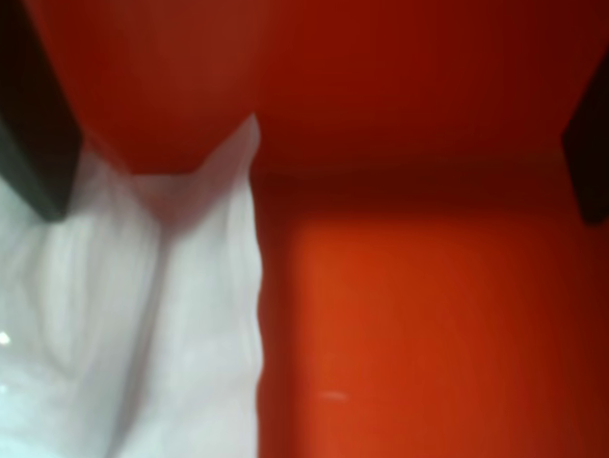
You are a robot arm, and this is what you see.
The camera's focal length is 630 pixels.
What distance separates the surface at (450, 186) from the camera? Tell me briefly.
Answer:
The depth is 121 mm.
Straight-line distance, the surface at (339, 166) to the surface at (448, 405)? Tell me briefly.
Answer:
My estimate is 52 mm.
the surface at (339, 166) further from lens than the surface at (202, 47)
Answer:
yes
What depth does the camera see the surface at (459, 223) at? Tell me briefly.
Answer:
Approximately 116 mm.
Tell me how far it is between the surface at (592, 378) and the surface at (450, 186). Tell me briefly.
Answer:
Estimated: 42 mm.
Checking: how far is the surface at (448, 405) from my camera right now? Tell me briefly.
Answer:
Around 96 mm.
